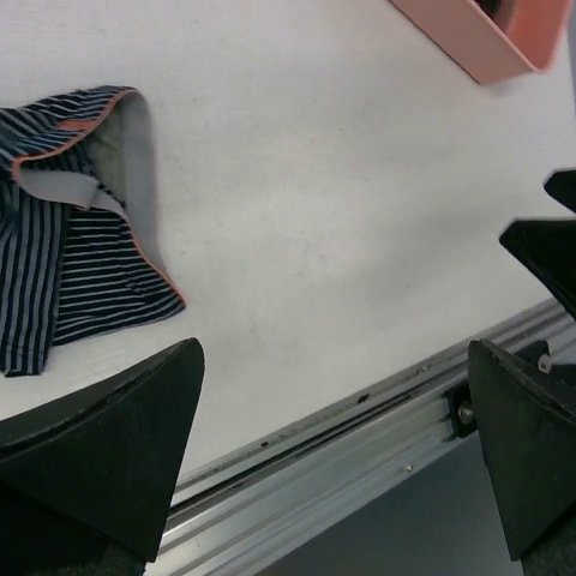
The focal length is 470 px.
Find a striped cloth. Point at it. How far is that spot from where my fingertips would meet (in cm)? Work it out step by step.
Where the fingertips would meet: pixel (336, 347), depth ≈ 14.9 cm
Striped cloth: pixel (63, 273), depth ≈ 34.8 cm
Ahead = object depth - fingertip depth = 34.8 - 14.9 = 19.9 cm
Right of the fingertips ≈ -21.1 cm
Down from the fingertips ≈ -3.2 cm
Distance = √(ahead² + right² + down²) = √(19.9² + (-21.1)² + (-3.2)²) = 29.2 cm
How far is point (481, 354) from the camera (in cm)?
13.6
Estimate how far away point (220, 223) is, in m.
0.421
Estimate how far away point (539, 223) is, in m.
0.200
